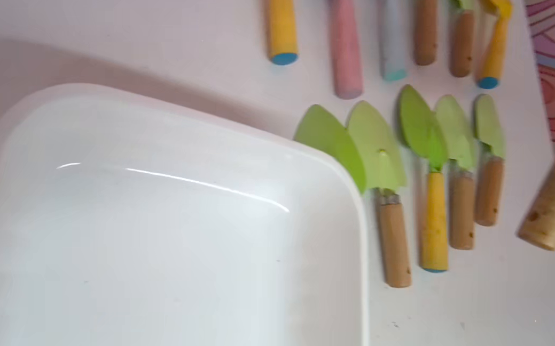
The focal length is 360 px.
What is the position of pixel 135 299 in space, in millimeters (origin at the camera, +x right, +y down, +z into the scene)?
(-98, 82, 231)

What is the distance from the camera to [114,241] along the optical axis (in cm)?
23.1

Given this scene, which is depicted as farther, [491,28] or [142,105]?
[491,28]

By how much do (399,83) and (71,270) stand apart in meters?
0.395

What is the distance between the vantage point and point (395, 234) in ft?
1.196

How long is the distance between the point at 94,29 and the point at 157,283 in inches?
7.20

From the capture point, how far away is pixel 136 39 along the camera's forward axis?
27.8cm

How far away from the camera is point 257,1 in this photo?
35.5 centimetres

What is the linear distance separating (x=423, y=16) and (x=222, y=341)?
429mm

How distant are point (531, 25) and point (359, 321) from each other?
2.390 ft

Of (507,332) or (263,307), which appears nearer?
(263,307)

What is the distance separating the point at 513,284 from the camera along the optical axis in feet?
1.639

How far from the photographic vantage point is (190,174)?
27.2cm

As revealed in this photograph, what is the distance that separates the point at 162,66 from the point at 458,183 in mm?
358

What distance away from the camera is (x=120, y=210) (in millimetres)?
238

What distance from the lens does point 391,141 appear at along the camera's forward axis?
413 mm

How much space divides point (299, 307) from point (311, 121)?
0.165 meters

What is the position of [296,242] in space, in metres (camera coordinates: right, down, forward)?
(0.015, 0.057, 0.310)

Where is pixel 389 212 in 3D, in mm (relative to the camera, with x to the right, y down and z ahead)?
(109, 38, 369)

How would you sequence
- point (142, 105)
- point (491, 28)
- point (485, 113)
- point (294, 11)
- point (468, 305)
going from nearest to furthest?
point (142, 105)
point (294, 11)
point (468, 305)
point (485, 113)
point (491, 28)

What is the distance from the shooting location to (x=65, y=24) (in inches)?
9.83

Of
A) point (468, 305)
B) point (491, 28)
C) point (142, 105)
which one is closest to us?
point (142, 105)

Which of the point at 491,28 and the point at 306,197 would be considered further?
the point at 491,28
